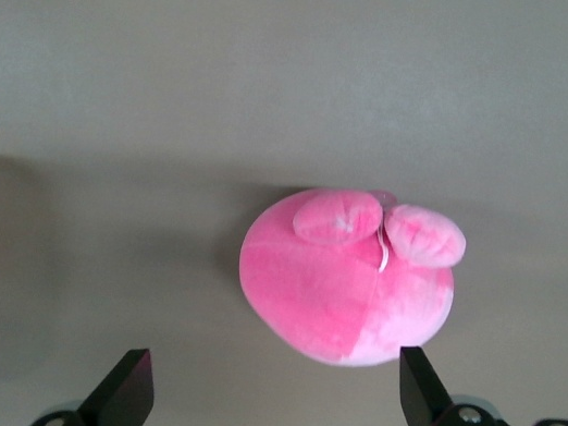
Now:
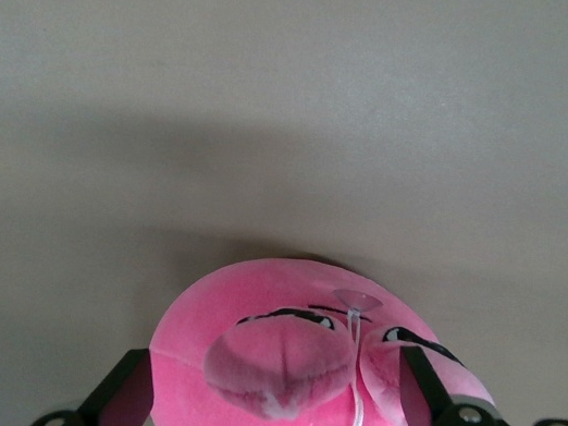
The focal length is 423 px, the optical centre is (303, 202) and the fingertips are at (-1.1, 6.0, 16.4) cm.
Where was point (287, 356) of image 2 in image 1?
[345, 201]
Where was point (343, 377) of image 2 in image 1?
[375, 218]
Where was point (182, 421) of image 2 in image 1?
[274, 278]
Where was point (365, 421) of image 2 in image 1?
[392, 260]
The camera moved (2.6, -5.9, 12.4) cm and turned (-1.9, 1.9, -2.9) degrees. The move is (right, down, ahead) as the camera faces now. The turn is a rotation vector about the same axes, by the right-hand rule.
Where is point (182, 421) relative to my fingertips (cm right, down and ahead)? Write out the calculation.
Match in image 1: (274, 278)
Lens distortion: small
With the camera's turn undone = (274, 278) rotated by (1.9, -1.9, 2.9) degrees = (257, 262)
Disparity in y = 262 - 421 = -159 px
Pixels from centre = 262 - 202 = 60 px
Depth = (focal length * move down - pixels from centre * move ahead) / disparity = (423 * (-5.9) - 60 * 12.4) / (-159) = (-2495.7 - 744) / (-159) = -3239.7 / (-159) = 20.4 cm
Right of the camera: about -5.9 cm
Down from the camera: about 10.7 cm
Offset = (right, down, depth) - fingertips = (-5.9, 10.7, 20.4) - (-1.1, 6.0, 16.4) = (-4.8, 4.7, 4.0) cm
Between the fingers? no
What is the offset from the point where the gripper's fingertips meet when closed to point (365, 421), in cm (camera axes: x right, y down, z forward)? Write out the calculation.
Match in image 1: (392, 260)
Lens distortion: small
With the camera's turn undone = (392, 260) rotated by (1.9, -1.9, 2.9) degrees = (374, 249)
Disparity in y = 249 - 421 = -172 px
Pixels from centre = 249 - 202 = 47 px
Depth = (focal length * move down - pixels from centre * move ahead) / disparity = (423 * (-5.9) - 47 * 12.4) / (-172) = (-2495.7 - 582.8) / (-172) = -3078.5 / (-172) = 17.9 cm
Right of the camera = (x - centre x) * depth / focal length = (365 - 303) * 17.9 / 423 = 2.6 cm
Down from the camera = (y - centre y) * depth / focal length = (421 - 202) * 17.9 / 423 = 9.3 cm
Offset = (right, down, depth) - fingertips = (2.6, 9.3, 17.9) - (-1.1, 6.0, 16.4) = (3.7, 3.3, 1.5) cm
Between the fingers? no
